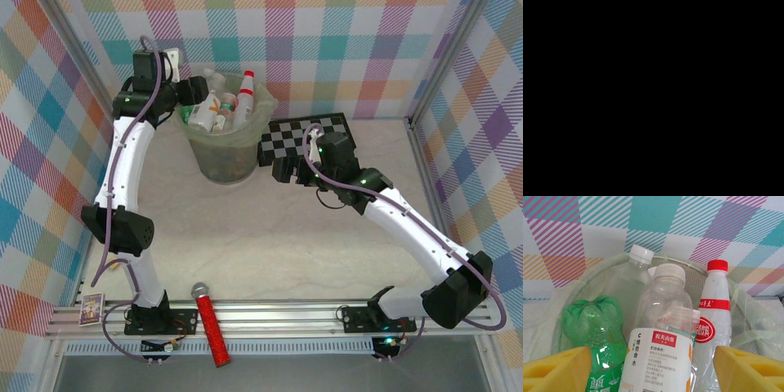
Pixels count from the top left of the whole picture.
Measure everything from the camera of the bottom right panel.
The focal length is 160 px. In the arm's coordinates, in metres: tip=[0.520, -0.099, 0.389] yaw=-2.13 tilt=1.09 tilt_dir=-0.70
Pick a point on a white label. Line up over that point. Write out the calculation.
White label: pixel (661, 335)
Where the gripper would land: (635, 371)
Error right in the image ≈ 0.020 m
Error up in the image ≈ 0.029 m
Image right, in the arm's axes = (cos(yaw), sin(yaw)) = (cos(-2.13), sin(-2.13)) = (-0.531, -0.848)
Image up, in the arm's axes = (-sin(yaw), cos(yaw)) = (0.848, -0.531)
Move = error right * image right + error up * image up = 0.020 * (-0.531, -0.848) + 0.029 * (0.848, -0.531) = (0.014, -0.032) m
Goal = tip + move = (0.520, -0.099) + (0.014, -0.032) = (0.534, -0.131) m
Distance to move = sqrt(0.014^2 + (-0.032)^2) = 0.035 m
Lined up to begin with (within 0.02 m)? 0.035 >= 0.02, so no
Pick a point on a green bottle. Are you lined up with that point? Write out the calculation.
Green bottle: pixel (592, 331)
Where the gripper would land: (635, 371)
Error right in the image ≈ -0.043 m
Error up in the image ≈ 0.036 m
Image right, in the arm's axes = (cos(yaw), sin(yaw)) = (cos(-2.13), sin(-2.13)) = (-0.531, -0.848)
Image up, in the arm's axes = (-sin(yaw), cos(yaw)) = (0.848, -0.531)
Move = error right * image right + error up * image up = -0.043 * (-0.531, -0.848) + 0.036 * (0.848, -0.531) = (0.053, 0.017) m
Goal = tip + move = (0.520, -0.099) + (0.053, 0.017) = (0.573, -0.082) m
Distance to move = sqrt(0.053^2 + 0.017^2) = 0.056 m
Lined up (within 0.02 m)? 0.056 >= 0.02, so no
